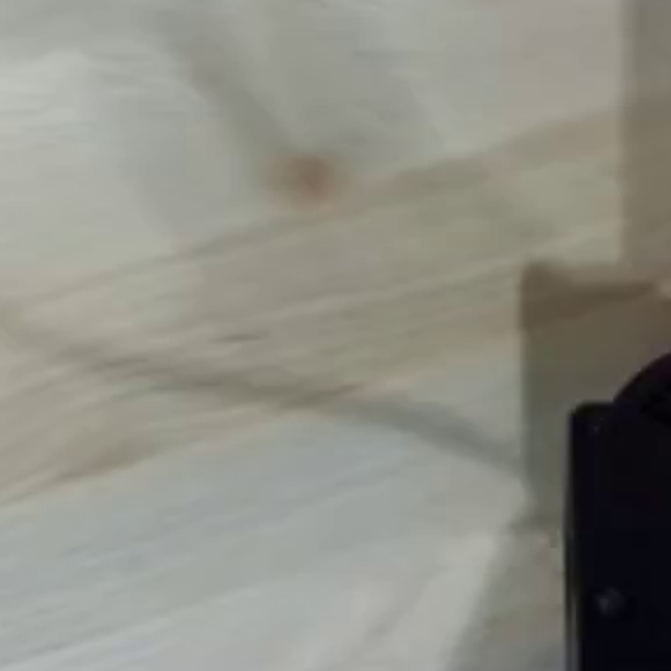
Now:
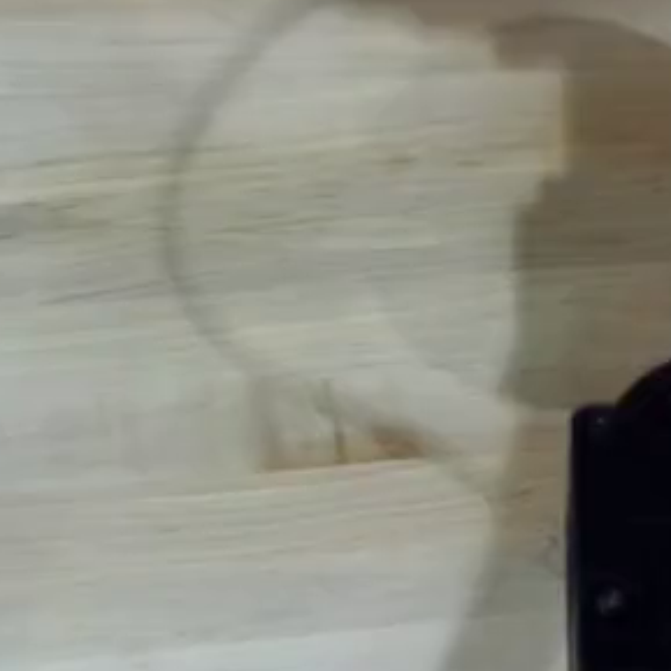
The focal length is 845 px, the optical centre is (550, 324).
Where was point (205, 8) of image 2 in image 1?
out of view
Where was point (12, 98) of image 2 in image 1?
out of view
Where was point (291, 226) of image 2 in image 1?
out of view
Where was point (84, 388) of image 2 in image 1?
out of view
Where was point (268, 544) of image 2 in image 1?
out of view
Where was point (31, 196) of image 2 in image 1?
out of view
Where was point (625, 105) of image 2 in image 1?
out of view
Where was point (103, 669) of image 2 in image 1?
out of view
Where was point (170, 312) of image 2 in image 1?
out of view
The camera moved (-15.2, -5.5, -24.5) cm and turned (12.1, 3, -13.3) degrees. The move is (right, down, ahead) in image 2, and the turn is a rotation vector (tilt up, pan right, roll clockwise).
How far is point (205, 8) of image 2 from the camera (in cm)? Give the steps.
Match in image 1: out of view, so can't triangulate
Depth ≈ 37.4 cm
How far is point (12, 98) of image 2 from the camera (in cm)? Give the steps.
Match in image 1: out of view, so can't triangulate
Depth ≈ 37.4 cm
